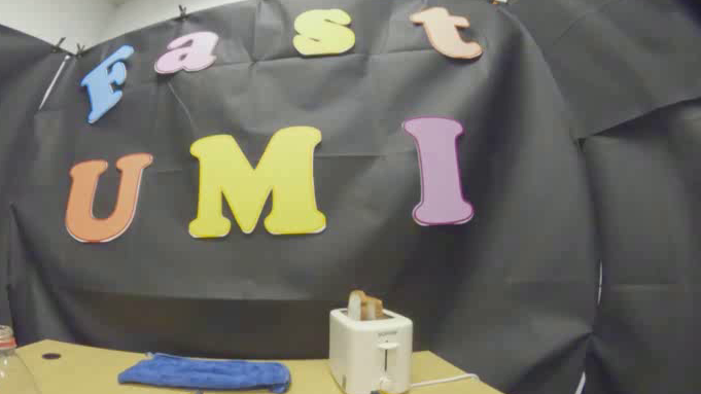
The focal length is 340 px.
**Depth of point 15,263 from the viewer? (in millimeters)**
651 mm

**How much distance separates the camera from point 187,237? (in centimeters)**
76 cm

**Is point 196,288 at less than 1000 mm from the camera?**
yes

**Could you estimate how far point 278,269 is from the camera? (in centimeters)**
75 cm

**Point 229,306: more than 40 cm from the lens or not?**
yes

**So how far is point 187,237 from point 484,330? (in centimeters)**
81 cm

